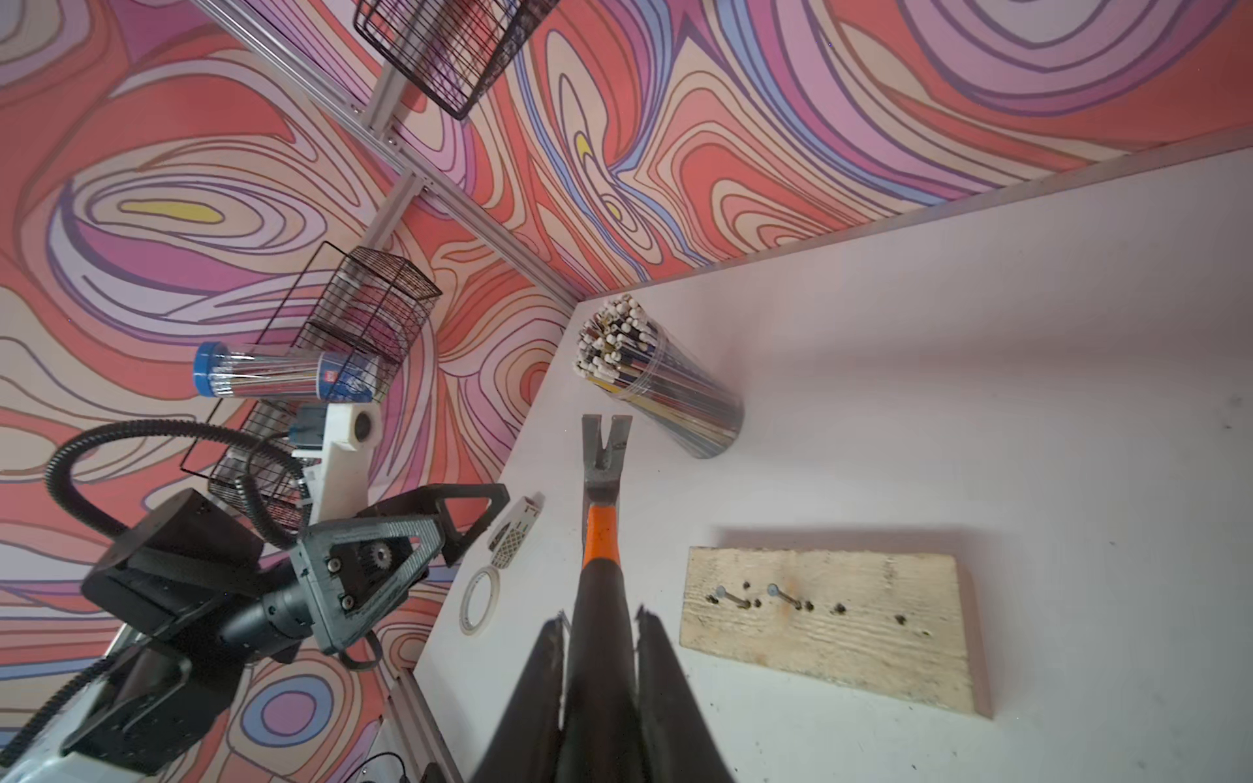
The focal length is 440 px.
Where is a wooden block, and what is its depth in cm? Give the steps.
Location: (855, 648)
Edges: (684, 601), (965, 635)
Apparent span = √((965 − 684)² + (635 − 601)²) = 283 px
Actual span ≈ 19.8 cm
Distance from the camera = focal length × actual span / apparent span = 440 × 19.8 / 283 = 30.8 cm
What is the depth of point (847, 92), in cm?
40.8
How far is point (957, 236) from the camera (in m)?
0.406
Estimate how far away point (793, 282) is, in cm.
52.2
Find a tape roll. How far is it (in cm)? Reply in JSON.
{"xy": [489, 572], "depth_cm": 69.6}
